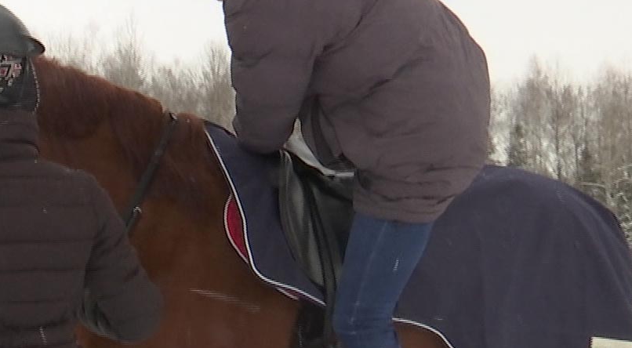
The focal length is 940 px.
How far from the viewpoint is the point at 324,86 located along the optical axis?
243 centimetres

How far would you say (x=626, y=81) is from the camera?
44.2 meters

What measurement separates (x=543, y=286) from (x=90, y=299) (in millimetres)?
1551

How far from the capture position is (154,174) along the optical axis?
2506mm

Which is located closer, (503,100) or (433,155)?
(433,155)

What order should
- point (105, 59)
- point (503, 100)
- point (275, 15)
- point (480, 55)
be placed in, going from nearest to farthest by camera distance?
point (275, 15) < point (480, 55) < point (105, 59) < point (503, 100)

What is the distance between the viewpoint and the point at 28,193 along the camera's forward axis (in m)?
1.72

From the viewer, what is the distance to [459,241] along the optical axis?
285 centimetres

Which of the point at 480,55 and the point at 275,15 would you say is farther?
the point at 480,55

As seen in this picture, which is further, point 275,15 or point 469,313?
point 469,313

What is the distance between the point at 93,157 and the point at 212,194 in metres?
0.34

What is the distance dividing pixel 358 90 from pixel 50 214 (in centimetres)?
95

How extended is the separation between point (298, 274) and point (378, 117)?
17.6 inches

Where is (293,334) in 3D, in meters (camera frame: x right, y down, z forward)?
(-0.06, 0.42, 2.50)

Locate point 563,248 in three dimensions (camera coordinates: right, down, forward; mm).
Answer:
(760, 236, 3086)

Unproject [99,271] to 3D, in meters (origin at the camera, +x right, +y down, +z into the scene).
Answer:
(-0.43, 0.20, 1.85)

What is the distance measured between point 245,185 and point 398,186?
0.40 metres

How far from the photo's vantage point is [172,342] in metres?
2.33

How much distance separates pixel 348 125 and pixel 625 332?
1.26m

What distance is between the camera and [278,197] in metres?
2.53

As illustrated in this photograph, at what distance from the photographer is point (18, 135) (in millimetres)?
1770

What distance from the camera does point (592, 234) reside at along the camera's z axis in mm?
3166

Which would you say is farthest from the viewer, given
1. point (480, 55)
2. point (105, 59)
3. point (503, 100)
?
point (503, 100)
